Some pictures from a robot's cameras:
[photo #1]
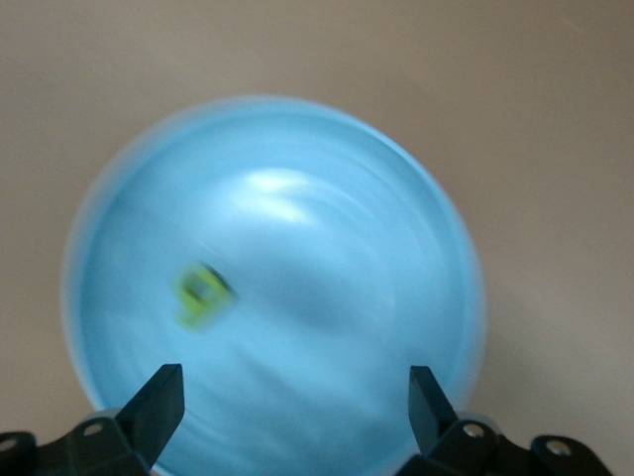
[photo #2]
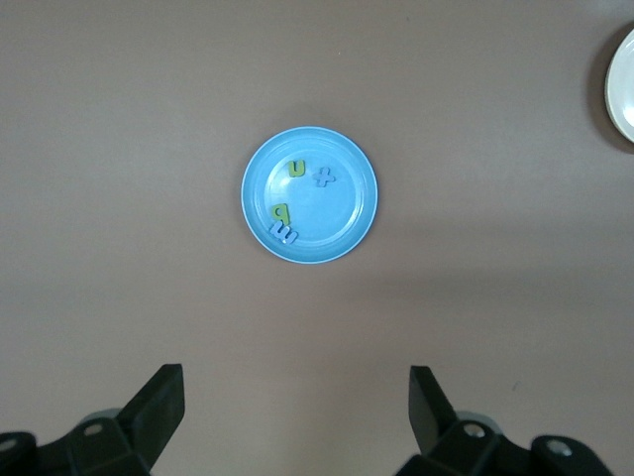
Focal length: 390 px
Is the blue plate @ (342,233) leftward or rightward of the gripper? right
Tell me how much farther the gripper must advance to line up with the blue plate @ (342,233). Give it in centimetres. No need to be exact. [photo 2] 43
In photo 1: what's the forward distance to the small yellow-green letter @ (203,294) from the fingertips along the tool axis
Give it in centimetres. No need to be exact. 4
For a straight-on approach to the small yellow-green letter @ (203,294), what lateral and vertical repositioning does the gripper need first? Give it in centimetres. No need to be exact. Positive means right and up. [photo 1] [-5, 3]
